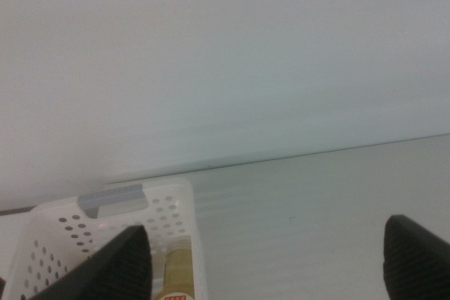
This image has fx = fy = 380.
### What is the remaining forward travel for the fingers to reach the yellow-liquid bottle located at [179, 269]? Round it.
29 centimeters

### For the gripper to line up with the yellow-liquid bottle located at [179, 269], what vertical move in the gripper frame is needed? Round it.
down: 24 centimeters

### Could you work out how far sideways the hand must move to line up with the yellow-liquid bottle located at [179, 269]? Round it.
left: 10 centimeters

